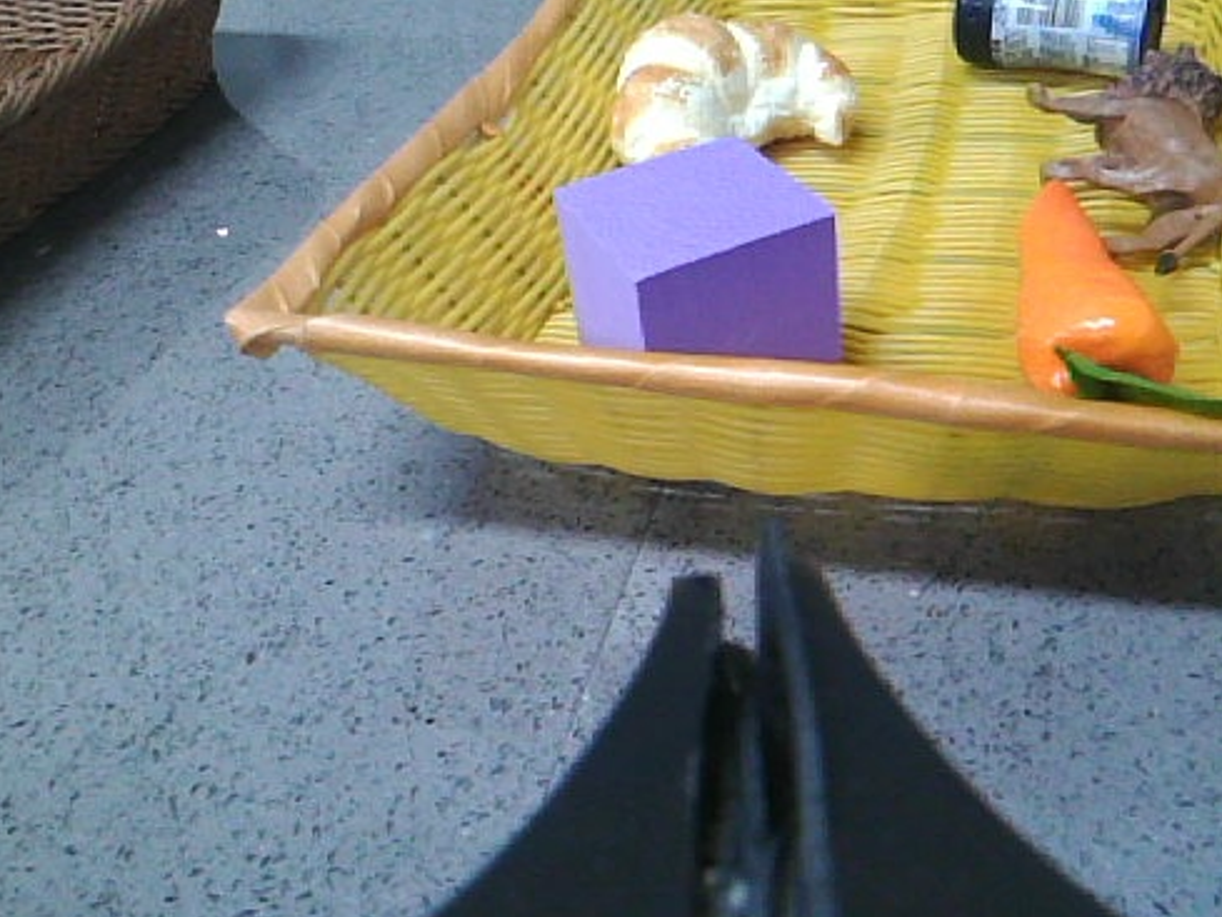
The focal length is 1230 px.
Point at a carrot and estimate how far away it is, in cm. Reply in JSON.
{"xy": [1085, 288], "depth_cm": 33.0}
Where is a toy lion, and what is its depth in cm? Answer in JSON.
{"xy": [1160, 143], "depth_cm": 42.4}
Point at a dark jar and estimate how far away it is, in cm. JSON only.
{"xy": [1060, 8], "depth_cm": 49.3}
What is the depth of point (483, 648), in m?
0.314
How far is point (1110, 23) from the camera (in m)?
0.485
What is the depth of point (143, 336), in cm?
43.8
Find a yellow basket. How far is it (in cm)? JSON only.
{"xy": [860, 396], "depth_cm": 26.9}
